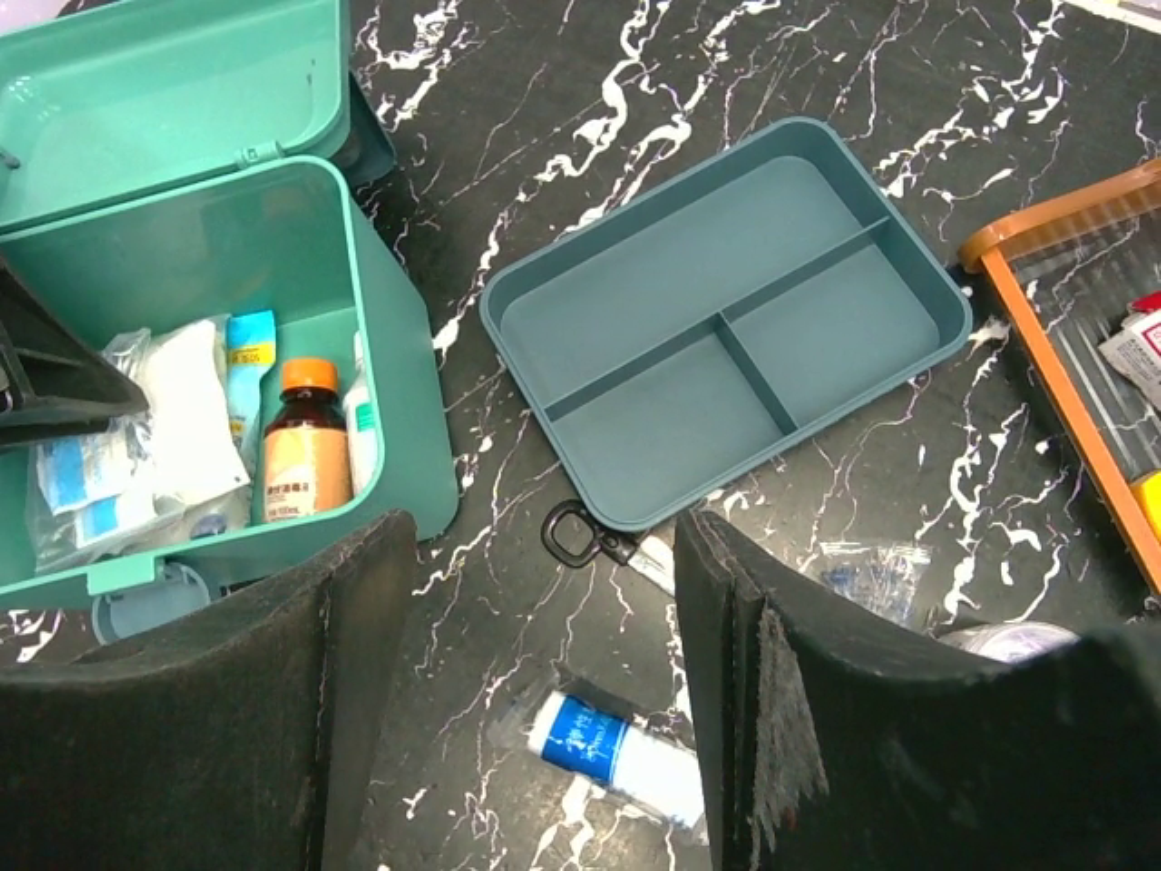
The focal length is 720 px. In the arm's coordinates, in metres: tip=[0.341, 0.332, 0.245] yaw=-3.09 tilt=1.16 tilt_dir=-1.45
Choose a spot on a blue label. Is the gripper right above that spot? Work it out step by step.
Blue label: pixel (586, 739)
Where the gripper would land: (623, 593)
Error right in the picture ≈ -0.015 m
Error up in the picture ≈ -0.066 m
Picture right, in the arm's axes = (cos(yaw), sin(yaw)) = (cos(-3.09), sin(-3.09)) = (-0.999, -0.052)
Picture up, in the arm's axes = (-sin(yaw), cos(yaw)) = (0.052, -0.999)
Move = error right × picture right + error up × picture up = -0.015 × (-0.999, -0.052) + (-0.066) × (0.052, -0.999) = (0.012, 0.067) m
Goal = tip + move = (0.341, 0.332) + (0.012, 0.067) = (0.353, 0.399) m
Distance to move = √(0.012² + 0.067²) = 0.068 m
Lined up (within 0.02 m)? 0.068 ≥ 0.02, so no
